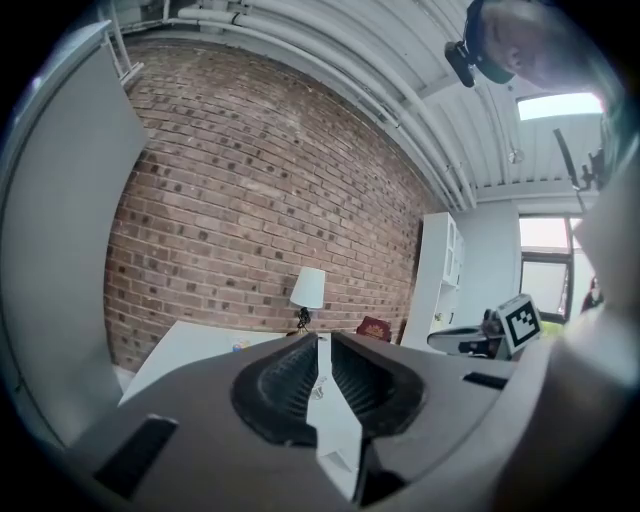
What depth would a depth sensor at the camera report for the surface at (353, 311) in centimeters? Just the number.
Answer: 100.0
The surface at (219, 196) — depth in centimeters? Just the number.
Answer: 58.6
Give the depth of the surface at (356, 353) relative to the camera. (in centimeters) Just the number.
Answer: 7.5
